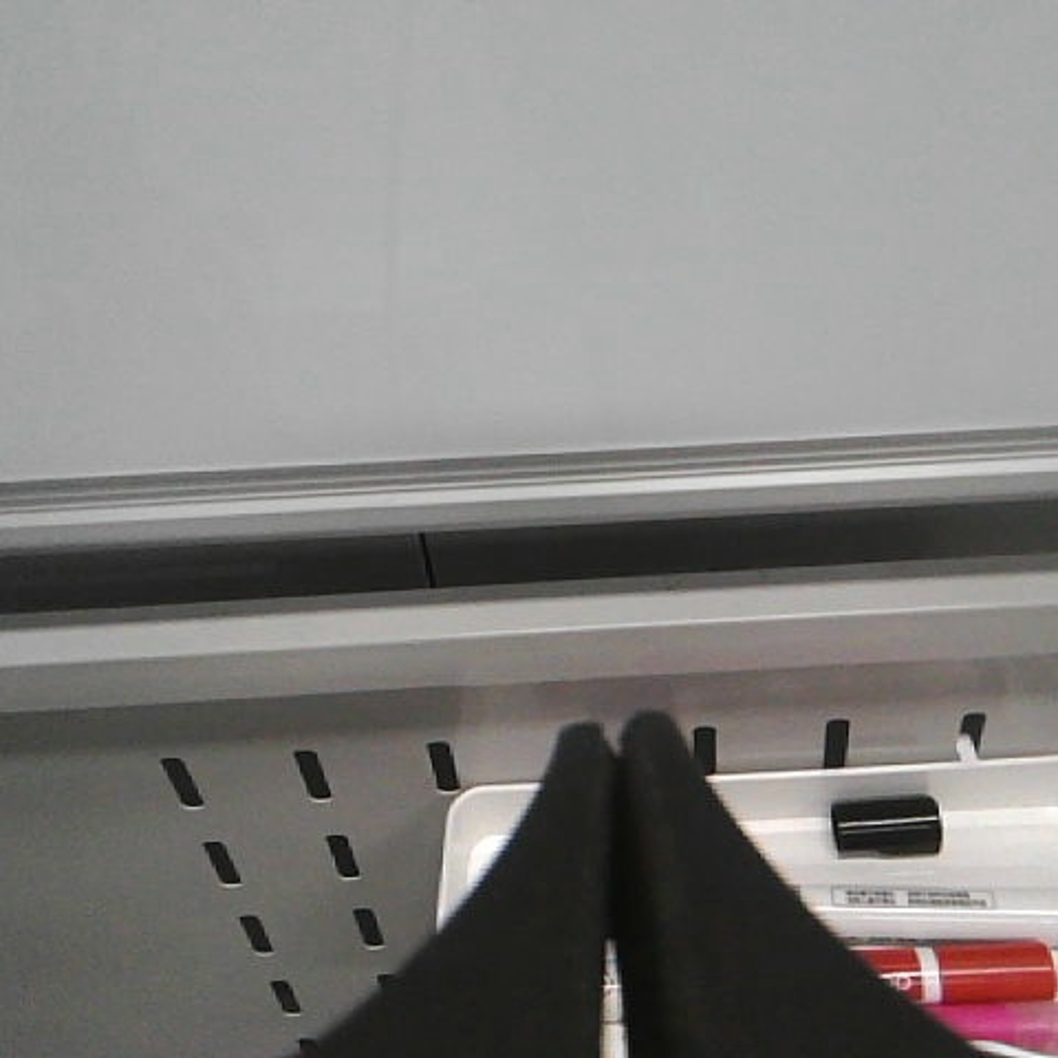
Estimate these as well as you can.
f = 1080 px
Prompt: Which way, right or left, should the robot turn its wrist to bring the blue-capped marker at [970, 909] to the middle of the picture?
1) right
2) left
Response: 1

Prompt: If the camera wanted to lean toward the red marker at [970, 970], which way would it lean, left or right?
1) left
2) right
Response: 2

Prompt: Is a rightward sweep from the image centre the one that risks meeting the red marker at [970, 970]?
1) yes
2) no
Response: 1

